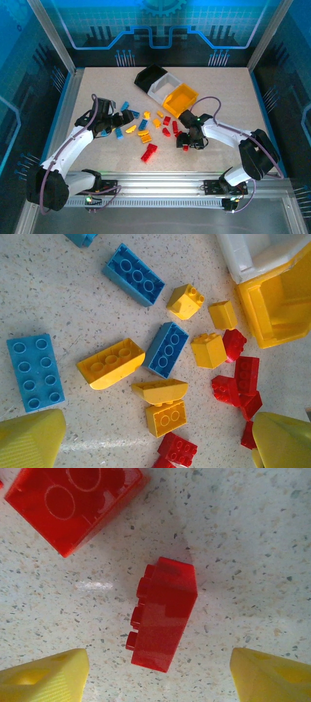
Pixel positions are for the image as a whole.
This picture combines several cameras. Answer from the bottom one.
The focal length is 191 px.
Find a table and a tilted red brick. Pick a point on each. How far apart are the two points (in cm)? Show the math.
Table: at (252, 541), depth ≈ 9.1 cm
Tilted red brick: at (163, 614), depth ≈ 8.1 cm
Offset in the image plane ≈ 5.5 cm
Depth offset = 9.1 - 8.1 = 1.0 cm
Total distance = √(offset in the image plane² + depth offset²) = √(5.5² + 1.0²) = 5.6 cm
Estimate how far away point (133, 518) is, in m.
0.094
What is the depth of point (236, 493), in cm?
8.3
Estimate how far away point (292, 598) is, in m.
0.101
